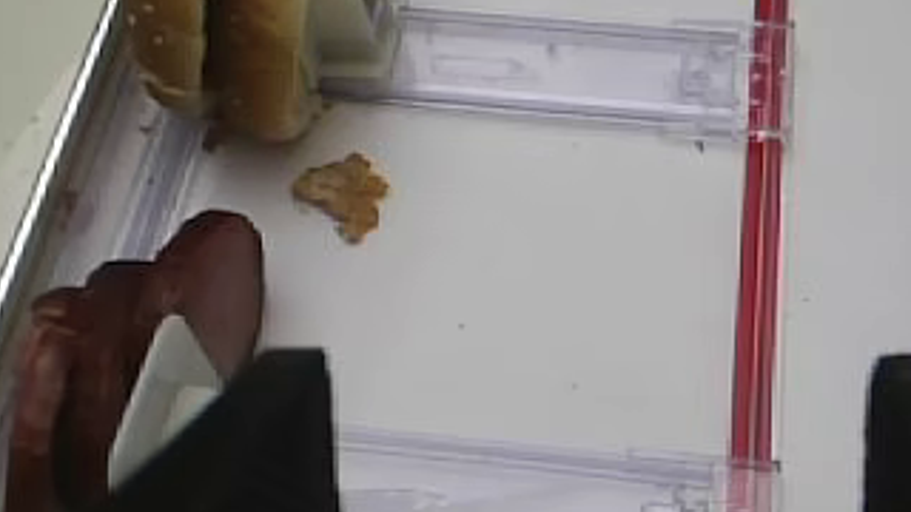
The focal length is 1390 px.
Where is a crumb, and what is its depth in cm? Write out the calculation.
Pixel: (345, 194)
Endpoints: (320, 166), (381, 227)
Span in the image = sqrt((381 - 320)**2 + (227 - 166)**2) = 86 px
Real span ~ 2.5 cm
Depth = focal length * real span / span in the image = 1390 * 2.5 / 86 = 40.4 cm
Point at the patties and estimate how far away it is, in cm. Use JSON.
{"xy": [115, 348], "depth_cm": 29.5}
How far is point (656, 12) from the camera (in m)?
0.41
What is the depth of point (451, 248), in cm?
36.9
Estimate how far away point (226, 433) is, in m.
0.10
